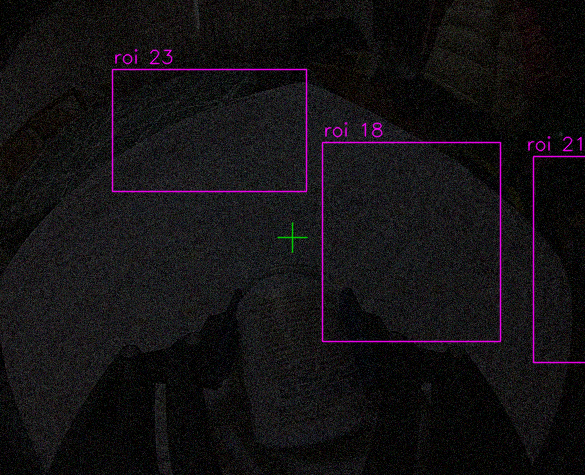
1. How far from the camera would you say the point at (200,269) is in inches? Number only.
5.7
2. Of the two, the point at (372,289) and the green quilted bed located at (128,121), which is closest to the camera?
point at (372,289)
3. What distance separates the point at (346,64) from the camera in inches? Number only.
54.2
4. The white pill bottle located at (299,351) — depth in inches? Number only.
2.8
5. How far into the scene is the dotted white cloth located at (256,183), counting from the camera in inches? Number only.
7.7
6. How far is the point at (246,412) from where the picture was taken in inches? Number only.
3.6
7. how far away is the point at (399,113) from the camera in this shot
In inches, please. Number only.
31.0
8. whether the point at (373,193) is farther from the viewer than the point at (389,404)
yes
